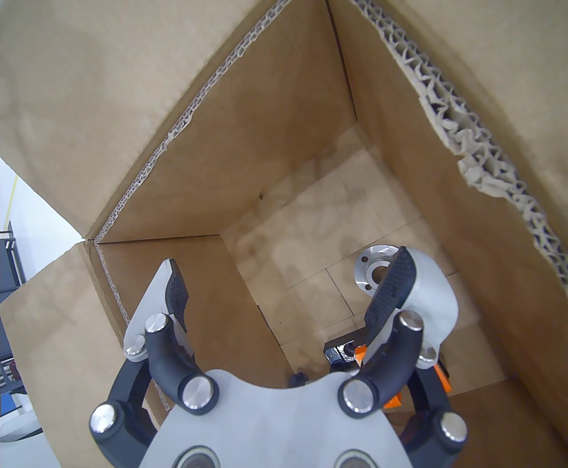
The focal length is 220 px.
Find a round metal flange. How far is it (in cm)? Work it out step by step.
Position in the image: (375, 259)
Opposite edges: (359, 287), (382, 244)
Apparent size = sqrt((382 - 359)^2 + (287 - 244)^2) = 49 px
True size: about 5.0 cm
Distance from the camera = focal length * true size / apparent size = 220 * 5.0 / 49 = 22.4 cm
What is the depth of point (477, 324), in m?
0.19
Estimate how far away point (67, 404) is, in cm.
15.4
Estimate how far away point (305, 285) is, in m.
0.27
